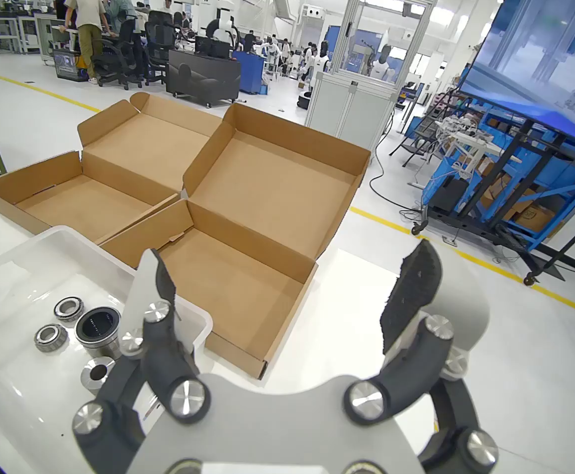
Question: Checking: how far is point 119,22 from point 403,37 in metres? Roughly is fine. Leave out the unit.
Answer: 3.1

Question: Point 402,22 or point 88,202, which one's closer?
Answer: point 88,202

Question: Tell me the distance from the viewpoint to point 119,22. [metres] Roughly is fine. Leave out the unit.
Answer: 2.5

Question: camera to point 403,37 distance pls
[metres] Roughly is fine. Leave out the unit.
Answer: 2.1

